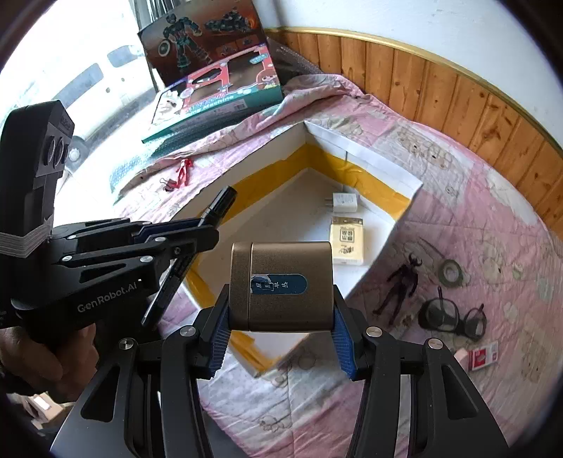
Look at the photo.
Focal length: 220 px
Tell me which of the bronze tin located at (x=282, y=285) and point (x=207, y=75) is more distant from the lens.
1) the bronze tin located at (x=282, y=285) 2) point (x=207, y=75)

2

Tell me which of the pink quilt located at (x=457, y=218) and point (x=427, y=331) is more distant from the lens.
1) point (x=427, y=331) 2) the pink quilt located at (x=457, y=218)

2

Tell me which of point (x=428, y=187) and point (x=302, y=298) is more distant from the lens.
1) point (x=428, y=187) 2) point (x=302, y=298)

1

Tell me which of the yellowish packet located at (x=347, y=245) and point (x=195, y=338) is more distant from the lens.
1) point (x=195, y=338) 2) the yellowish packet located at (x=347, y=245)

2

Tell me which of the white charger located at (x=343, y=203) and point (x=282, y=322) is more distant from the lens.
1) the white charger located at (x=343, y=203) 2) point (x=282, y=322)

1

At what distance from the camera does point (x=227, y=411) appear?
1) 0.25 metres 2) 0.45 metres

1

